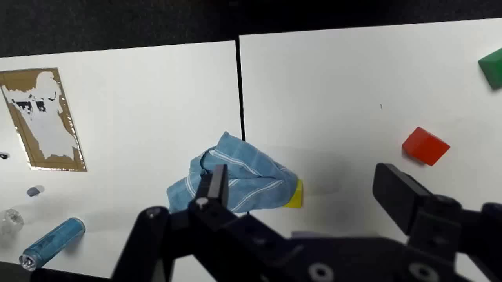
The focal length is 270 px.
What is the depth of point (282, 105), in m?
0.590
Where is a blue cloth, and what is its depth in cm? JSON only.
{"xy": [262, 181], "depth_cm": 60.4}
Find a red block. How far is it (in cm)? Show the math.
Position in the image: (424, 146)
Edge pixels: (417, 159), (433, 135)
Size in pixels = √((433 − 417)² + (159 − 135)²) = 29 px
Real size ≈ 5.2 cm
Depth = focal length × real size / size in pixels = 270 × 5.2 / 29 = 48.4 cm
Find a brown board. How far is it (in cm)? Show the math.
Position in the image: (32, 86)
Edge pixels: (26, 69), (56, 169)
Size in pixels = √((56 − 26)² + (169 − 69)²) = 104 px
Real size ≈ 29.0 cm
Depth = focal length × real size / size in pixels = 270 × 29.0 / 104 = 75.3 cm
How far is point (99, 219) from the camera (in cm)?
83.4
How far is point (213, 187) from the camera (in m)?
0.129
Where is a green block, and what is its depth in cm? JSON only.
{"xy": [490, 63], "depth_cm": 46.2}
